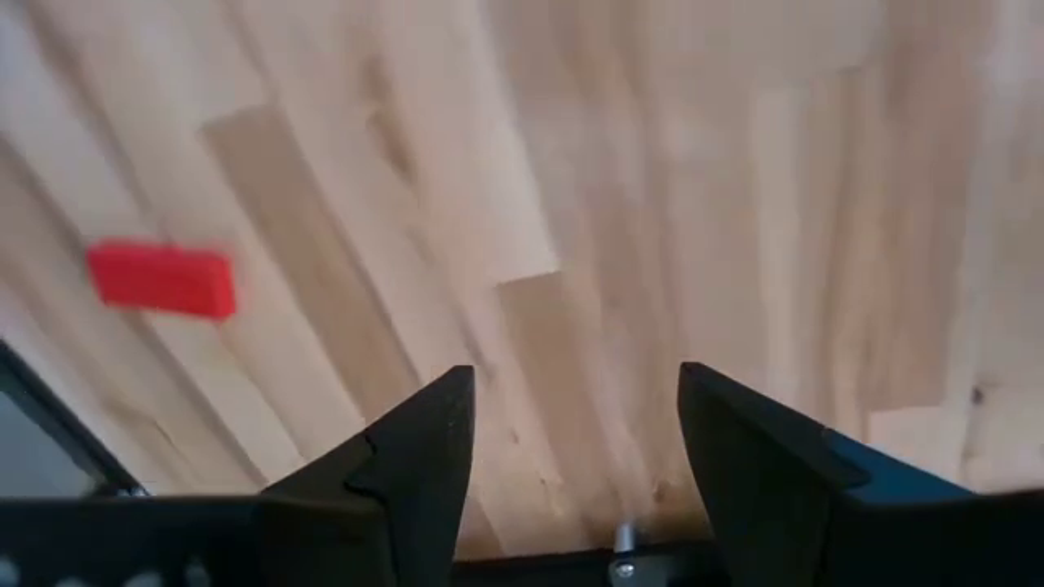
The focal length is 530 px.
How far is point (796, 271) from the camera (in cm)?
23.3
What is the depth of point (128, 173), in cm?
23.6
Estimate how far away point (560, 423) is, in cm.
28.9
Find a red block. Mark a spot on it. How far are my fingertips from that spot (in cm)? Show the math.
Where the fingertips would meet: pixel (584, 385), depth ~ 10.9 cm
Red block: pixel (150, 276), depth ~ 24.8 cm
Forward = object depth - fingertip depth = 24.8 - 10.9 = 13.9 cm
Right of the fingertips ~ -19.2 cm
Down from the fingertips ~ -2.8 cm
Total distance = sqrt(forward**2 + right**2 + down**2) = sqrt(13.9**2 + (-19.2)**2 + (-2.8)**2) = 23.9 cm
